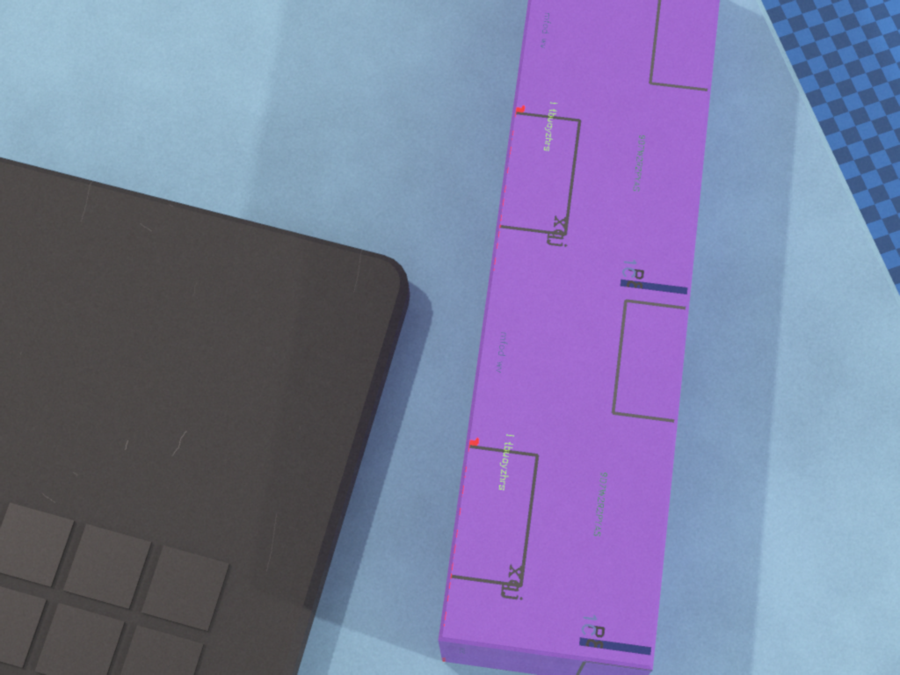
[INFO] camera depth of the surface at (420, 400): 15.6 inches
[INFO] the surface at (513, 508) depth: 13.6 inches
[INFO] measured depth of the surface at (180, 548): 14.7 inches
